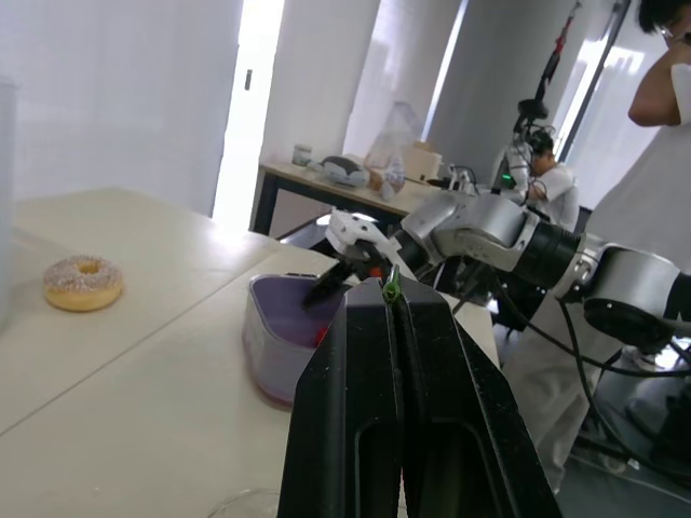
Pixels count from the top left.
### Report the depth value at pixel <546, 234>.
374 mm.

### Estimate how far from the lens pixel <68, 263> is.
460 mm.

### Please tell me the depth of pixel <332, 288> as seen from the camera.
457 mm.

